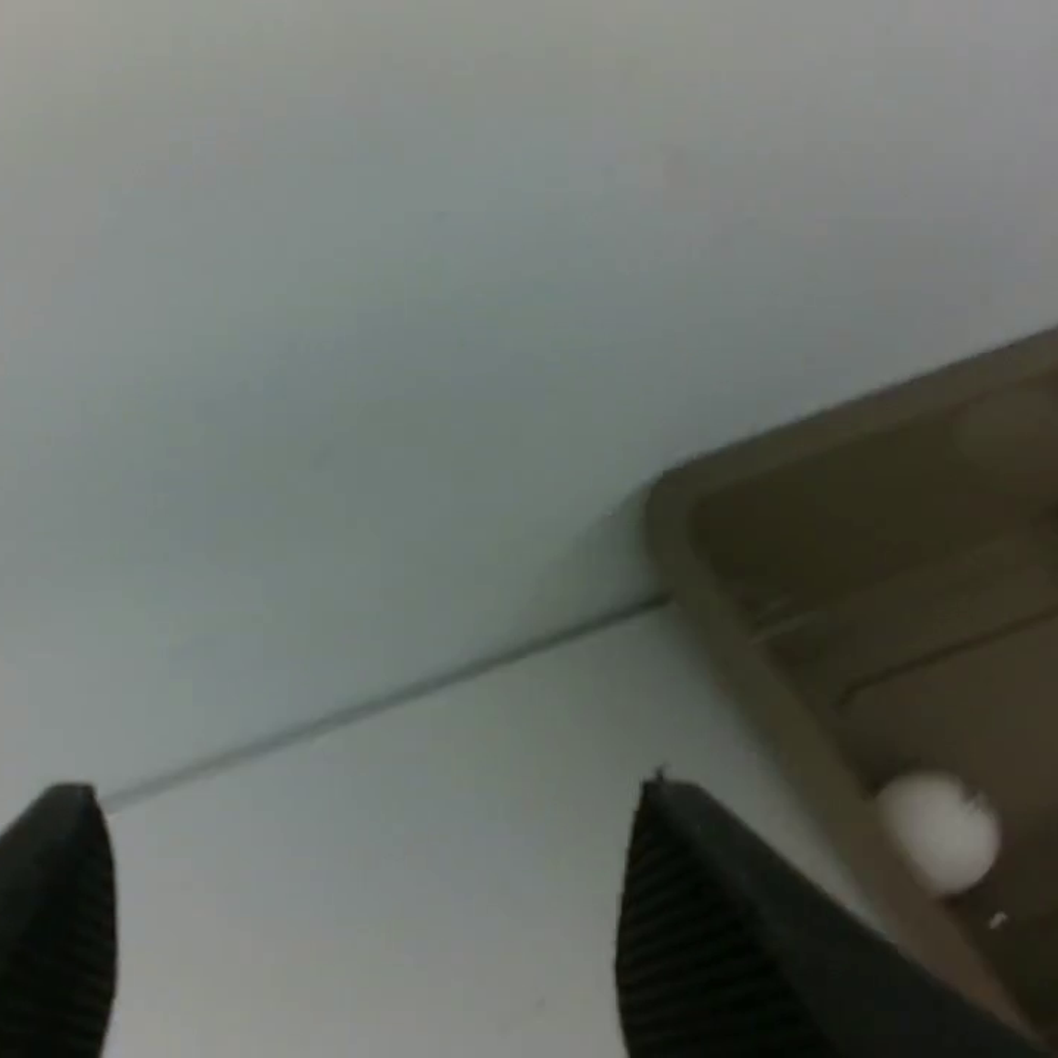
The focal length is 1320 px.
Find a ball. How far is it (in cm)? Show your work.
Location: (938, 813)
Endpoints: (905, 775), (982, 878)
Apparent span = √((982 − 905)² + (878 − 775)²) = 129 px
Real span ≈ 4.2 cm
Depth = focal length × real span ÷ apparent span = 1320 × 4.2 ÷ 129 = 43.0 cm
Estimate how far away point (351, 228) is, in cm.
28.1
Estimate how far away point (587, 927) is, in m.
0.45
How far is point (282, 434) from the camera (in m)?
0.33
